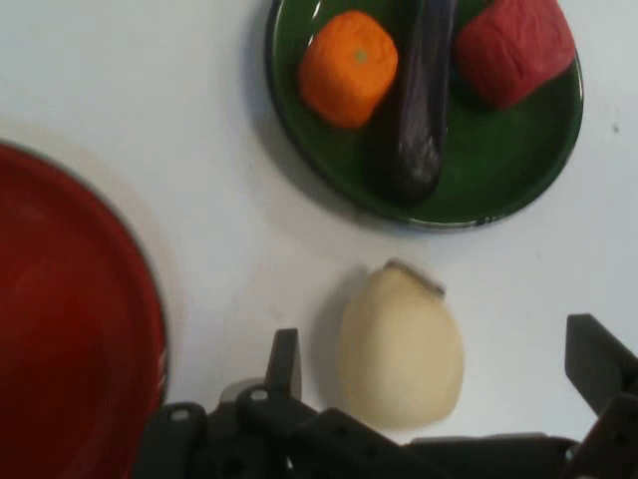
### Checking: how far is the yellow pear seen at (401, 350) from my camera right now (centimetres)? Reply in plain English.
The camera sees the yellow pear seen at (401, 350) at a depth of 32.5 cm.

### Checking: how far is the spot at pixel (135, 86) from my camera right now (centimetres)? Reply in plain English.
The camera sees the spot at pixel (135, 86) at a depth of 38.6 cm.

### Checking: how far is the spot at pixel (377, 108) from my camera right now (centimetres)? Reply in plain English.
The camera sees the spot at pixel (377, 108) at a depth of 40.7 cm.

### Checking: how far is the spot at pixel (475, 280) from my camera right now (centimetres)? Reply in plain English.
The camera sees the spot at pixel (475, 280) at a depth of 40.9 cm.

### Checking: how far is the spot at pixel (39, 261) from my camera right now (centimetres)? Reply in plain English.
The camera sees the spot at pixel (39, 261) at a depth of 34.4 cm.

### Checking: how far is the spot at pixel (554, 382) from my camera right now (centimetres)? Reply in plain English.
The camera sees the spot at pixel (554, 382) at a depth of 40.7 cm.

